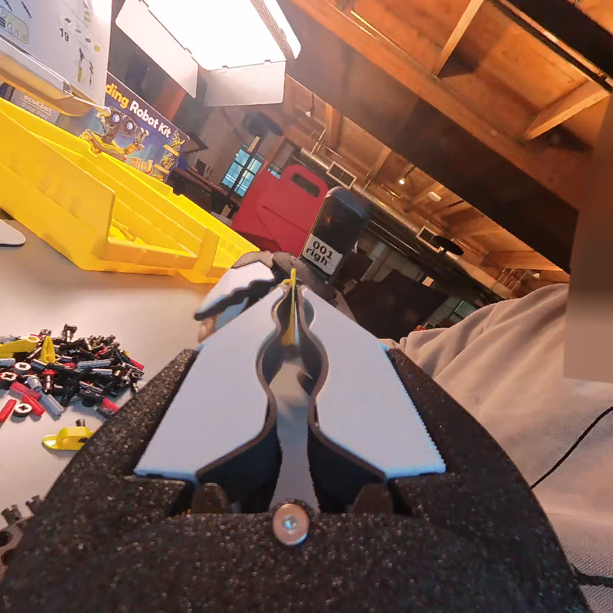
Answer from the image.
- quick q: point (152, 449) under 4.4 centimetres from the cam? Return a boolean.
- false
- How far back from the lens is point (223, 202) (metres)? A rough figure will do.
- 4.32 metres
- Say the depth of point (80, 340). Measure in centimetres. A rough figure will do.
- 24 centimetres
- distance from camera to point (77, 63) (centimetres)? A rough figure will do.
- 34 centimetres
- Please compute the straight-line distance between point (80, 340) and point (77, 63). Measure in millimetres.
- 296 millimetres
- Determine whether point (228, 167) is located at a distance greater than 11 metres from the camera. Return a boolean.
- false
